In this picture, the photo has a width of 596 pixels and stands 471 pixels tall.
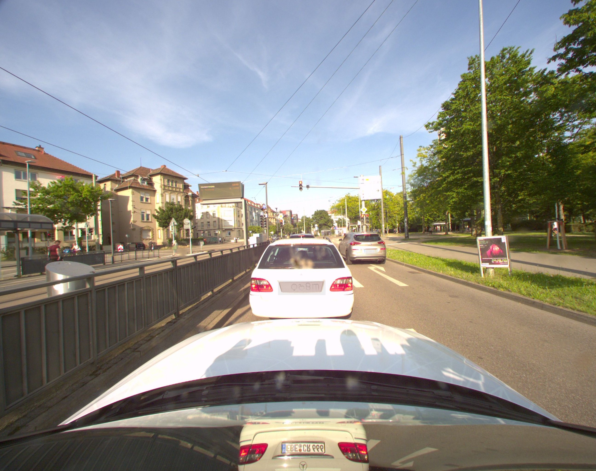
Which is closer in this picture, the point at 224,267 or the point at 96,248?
the point at 224,267

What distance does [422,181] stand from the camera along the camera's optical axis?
21371 millimetres

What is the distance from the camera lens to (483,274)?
666 cm

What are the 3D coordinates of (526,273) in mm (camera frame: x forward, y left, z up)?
(6370, -6417, -1096)

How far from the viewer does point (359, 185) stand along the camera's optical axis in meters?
18.8

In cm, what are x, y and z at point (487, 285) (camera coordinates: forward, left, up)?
(580, -481, -131)

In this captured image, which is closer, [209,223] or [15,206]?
[15,206]

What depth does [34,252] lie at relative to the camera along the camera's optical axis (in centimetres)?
2837

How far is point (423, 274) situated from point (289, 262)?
667cm

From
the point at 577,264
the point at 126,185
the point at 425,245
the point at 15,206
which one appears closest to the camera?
the point at 577,264

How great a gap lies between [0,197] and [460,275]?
5078 centimetres

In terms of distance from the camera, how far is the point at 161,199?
47308mm

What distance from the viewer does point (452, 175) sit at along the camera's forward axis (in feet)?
48.0

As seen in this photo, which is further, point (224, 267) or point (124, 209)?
point (124, 209)

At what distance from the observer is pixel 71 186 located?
90.1 ft

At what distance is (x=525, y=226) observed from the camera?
45151 mm

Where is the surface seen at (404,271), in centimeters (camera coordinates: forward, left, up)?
(895, -409, -148)

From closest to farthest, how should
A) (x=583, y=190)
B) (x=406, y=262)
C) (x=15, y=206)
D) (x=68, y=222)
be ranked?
(x=406, y=262) → (x=583, y=190) → (x=68, y=222) → (x=15, y=206)

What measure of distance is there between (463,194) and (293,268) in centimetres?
1561

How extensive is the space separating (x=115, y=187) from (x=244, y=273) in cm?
5350

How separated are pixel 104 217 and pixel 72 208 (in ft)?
60.2

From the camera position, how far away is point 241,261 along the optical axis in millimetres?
7499

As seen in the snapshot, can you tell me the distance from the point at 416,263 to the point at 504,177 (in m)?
9.80
